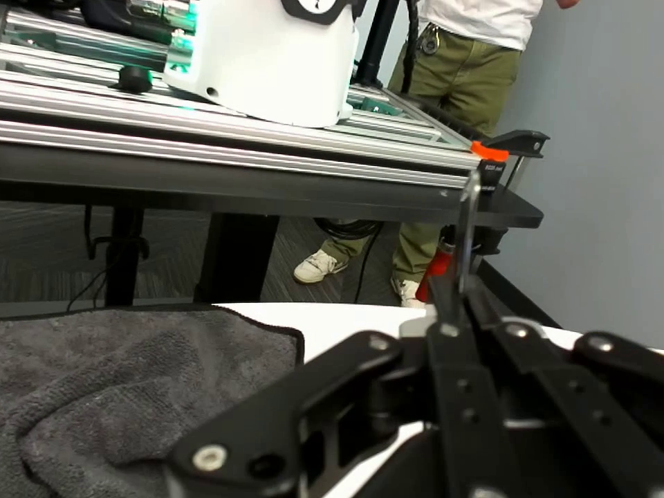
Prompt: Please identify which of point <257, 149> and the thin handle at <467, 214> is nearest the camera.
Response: thin handle at <467, 214>

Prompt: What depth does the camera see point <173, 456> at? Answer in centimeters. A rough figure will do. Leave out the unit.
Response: 8

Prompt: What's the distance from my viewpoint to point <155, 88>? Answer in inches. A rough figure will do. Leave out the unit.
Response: 17

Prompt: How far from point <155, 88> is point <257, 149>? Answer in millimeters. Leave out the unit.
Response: 100

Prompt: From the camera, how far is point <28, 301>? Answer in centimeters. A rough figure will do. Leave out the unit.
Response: 136

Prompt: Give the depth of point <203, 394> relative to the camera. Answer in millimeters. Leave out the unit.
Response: 306

